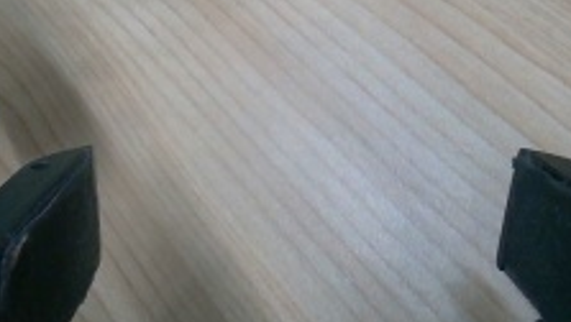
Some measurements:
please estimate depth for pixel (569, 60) Its depth is about 14.4 centimeters.
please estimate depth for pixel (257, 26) Its depth is about 15.9 centimeters.
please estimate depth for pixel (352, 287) Its depth is about 11.6 centimeters.
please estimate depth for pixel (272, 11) Its depth is about 16.2 centimeters.
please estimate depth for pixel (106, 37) Its depth is about 16.2 centimeters.
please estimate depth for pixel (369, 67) Its depth is about 14.7 centimeters.
